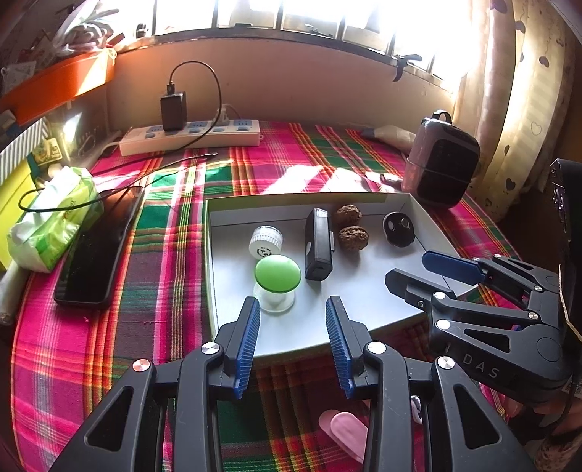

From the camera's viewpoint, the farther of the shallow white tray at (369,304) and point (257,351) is the shallow white tray at (369,304).
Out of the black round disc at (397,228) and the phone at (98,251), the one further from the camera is the black round disc.
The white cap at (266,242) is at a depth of 190 mm.
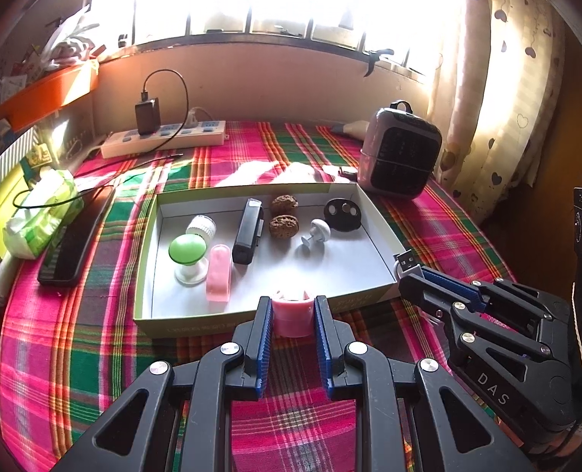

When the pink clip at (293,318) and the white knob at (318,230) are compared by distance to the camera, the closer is the pink clip.
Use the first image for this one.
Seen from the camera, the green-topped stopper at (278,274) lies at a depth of 163 mm.
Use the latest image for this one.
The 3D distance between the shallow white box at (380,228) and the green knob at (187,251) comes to 197 mm.
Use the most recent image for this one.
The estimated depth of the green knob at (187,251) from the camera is 179 mm.
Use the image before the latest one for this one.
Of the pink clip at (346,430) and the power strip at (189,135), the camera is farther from the power strip.
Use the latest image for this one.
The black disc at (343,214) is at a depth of 266 mm.
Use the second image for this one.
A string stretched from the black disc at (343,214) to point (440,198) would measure 268 mm.
